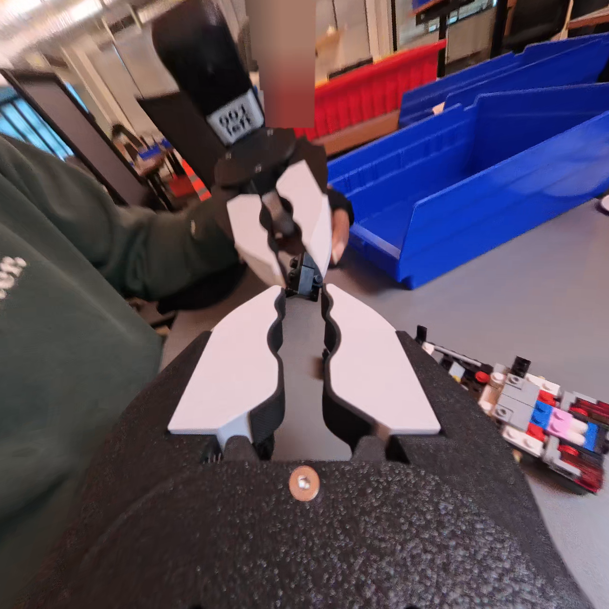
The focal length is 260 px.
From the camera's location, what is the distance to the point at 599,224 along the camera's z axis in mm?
265

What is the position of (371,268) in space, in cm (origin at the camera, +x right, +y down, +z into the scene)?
(8.6, -4.6, 32.8)

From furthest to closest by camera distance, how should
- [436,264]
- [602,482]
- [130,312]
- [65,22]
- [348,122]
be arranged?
[65,22]
[348,122]
[130,312]
[436,264]
[602,482]

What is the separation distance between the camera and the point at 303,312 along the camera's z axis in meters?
0.305

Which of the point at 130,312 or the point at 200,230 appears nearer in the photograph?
the point at 130,312

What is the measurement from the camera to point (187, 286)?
1.288 ft

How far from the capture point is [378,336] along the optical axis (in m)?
0.092

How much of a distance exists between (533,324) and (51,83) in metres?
0.999

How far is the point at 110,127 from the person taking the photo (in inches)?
185.40

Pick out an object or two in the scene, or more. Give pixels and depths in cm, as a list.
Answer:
- partly built brick car [533,415]: 14.7 cm
- grey table [494,313]: 22.7 cm

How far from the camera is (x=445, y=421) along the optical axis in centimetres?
6.5

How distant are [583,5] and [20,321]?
10.929 feet

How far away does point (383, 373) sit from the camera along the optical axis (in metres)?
0.078

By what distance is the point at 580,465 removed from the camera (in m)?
0.129

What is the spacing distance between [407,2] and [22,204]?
21.284 ft

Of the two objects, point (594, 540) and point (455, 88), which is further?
point (455, 88)

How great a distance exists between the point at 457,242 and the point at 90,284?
0.377 m

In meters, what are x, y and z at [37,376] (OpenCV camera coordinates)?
(-0.205, 0.055, 0.196)
